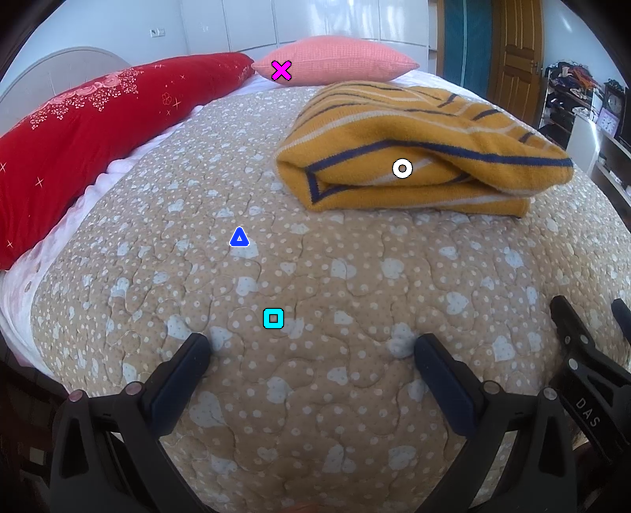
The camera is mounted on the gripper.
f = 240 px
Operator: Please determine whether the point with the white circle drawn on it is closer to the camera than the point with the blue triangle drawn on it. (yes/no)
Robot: yes
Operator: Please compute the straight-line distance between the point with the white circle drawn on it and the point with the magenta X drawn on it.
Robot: 56.9 cm
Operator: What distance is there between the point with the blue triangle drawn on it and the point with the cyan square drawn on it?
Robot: 6.8 cm
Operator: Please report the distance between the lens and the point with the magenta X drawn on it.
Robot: 46.7 cm
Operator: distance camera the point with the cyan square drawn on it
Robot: 11.4 cm
